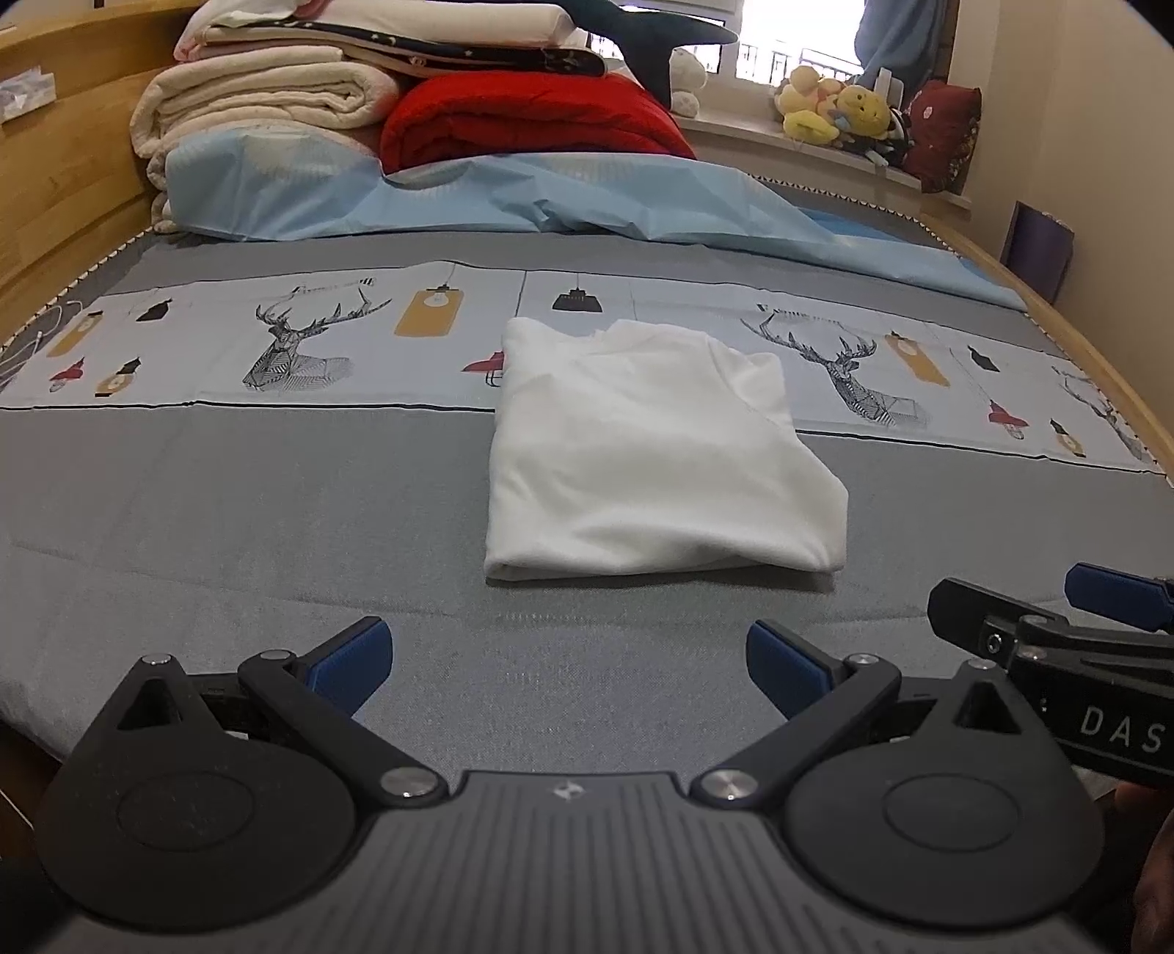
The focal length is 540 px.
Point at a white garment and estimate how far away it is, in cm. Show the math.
Pixel: (646, 448)
Endpoints: (492, 447), (815, 456)
Size in pixels = sqrt((815 - 492)**2 + (456 - 447)**2) = 323 px
Physical size ~ 23.0 cm
Distance = focal length * physical size / size in pixels = 540 * 23.0 / 323 = 38.5 cm
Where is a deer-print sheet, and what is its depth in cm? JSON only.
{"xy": [413, 336], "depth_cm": 55.8}
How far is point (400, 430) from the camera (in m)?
0.441
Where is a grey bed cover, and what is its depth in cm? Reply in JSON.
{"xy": [213, 538], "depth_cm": 34.5}
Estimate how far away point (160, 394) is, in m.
0.470
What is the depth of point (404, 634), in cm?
30.6
